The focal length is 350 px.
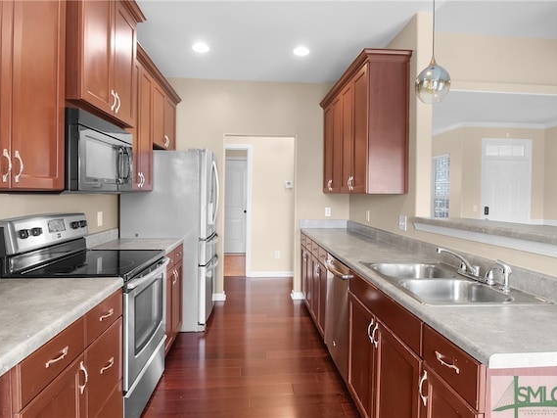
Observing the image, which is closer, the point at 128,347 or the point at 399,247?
the point at 128,347

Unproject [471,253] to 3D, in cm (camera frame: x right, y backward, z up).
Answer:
(111, -199, -25)

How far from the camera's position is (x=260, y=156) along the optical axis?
5.55m

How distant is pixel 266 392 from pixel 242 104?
3.17 metres

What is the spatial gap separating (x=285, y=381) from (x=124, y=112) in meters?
2.14

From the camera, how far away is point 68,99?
5.39 ft

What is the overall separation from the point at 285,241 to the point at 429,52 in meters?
3.62

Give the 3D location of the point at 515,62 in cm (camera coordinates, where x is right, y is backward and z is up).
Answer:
(200, -292, 124)

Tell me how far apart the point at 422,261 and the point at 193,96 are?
3237 mm

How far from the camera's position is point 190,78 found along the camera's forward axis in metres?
4.15

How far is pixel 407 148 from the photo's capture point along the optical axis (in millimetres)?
2714

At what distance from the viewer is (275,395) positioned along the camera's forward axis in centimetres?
229

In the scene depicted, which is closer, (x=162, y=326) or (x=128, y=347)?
(x=128, y=347)

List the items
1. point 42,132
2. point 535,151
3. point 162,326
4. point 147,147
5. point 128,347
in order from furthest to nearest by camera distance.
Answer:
point 535,151, point 147,147, point 162,326, point 128,347, point 42,132

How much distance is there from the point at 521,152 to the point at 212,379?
5494 millimetres

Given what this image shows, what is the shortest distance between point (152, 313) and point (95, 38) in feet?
5.46

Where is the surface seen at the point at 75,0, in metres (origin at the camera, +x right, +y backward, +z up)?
(-0.97, -1.65, 1.00)

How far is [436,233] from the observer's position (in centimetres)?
235

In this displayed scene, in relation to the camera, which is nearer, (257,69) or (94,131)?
(94,131)

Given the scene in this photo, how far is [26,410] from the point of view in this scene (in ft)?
3.24

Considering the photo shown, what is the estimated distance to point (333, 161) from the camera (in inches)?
151

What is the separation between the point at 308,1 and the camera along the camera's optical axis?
247cm

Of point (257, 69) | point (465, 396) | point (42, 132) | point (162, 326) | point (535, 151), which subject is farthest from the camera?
point (535, 151)
